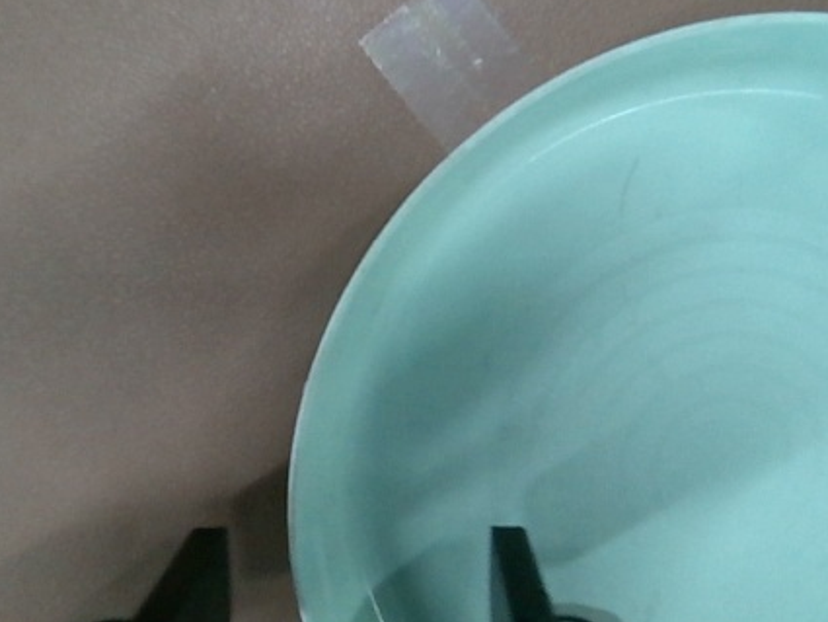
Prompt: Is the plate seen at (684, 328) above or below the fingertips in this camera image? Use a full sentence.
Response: In the camera image, the plate seen at (684, 328) is above the fingertips.

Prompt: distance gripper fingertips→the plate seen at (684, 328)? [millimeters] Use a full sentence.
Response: The distance separating the plate from the fingertips is 87 millimeters.

